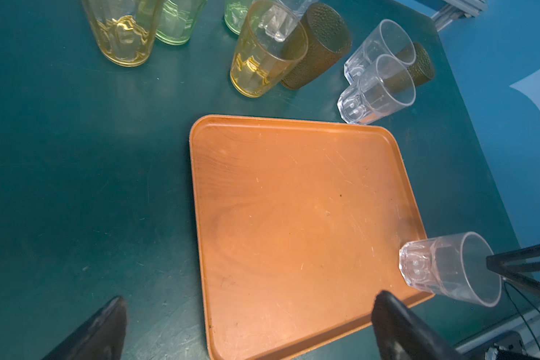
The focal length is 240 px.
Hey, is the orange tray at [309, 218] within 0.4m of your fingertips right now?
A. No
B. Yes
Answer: B. Yes
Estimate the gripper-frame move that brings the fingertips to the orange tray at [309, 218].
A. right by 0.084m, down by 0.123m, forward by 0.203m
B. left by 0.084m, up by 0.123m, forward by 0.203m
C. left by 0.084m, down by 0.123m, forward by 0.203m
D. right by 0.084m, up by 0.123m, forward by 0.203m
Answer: A. right by 0.084m, down by 0.123m, forward by 0.203m
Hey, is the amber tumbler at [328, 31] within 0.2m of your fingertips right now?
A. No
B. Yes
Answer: A. No
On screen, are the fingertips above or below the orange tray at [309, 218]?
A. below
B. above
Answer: A. below
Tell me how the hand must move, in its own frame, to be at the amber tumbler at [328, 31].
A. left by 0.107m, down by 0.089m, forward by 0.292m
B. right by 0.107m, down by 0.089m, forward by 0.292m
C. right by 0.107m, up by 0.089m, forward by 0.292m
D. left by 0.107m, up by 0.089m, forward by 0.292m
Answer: C. right by 0.107m, up by 0.089m, forward by 0.292m
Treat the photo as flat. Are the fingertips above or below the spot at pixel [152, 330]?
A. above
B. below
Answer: A. above
